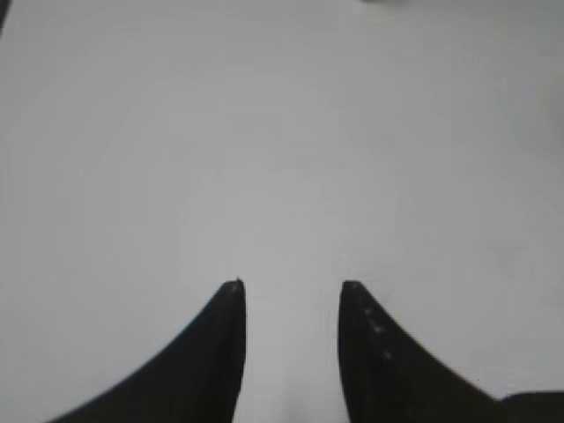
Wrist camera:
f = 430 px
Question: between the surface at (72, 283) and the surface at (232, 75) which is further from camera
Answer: The surface at (232, 75)

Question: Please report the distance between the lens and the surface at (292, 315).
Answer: 32.2 centimetres

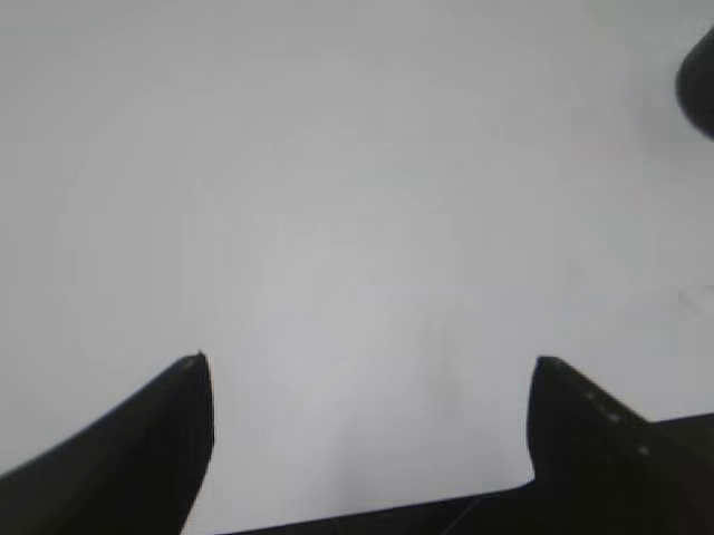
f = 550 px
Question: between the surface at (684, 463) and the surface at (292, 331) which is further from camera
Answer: The surface at (292, 331)

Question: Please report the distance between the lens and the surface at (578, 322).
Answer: 36.6 centimetres

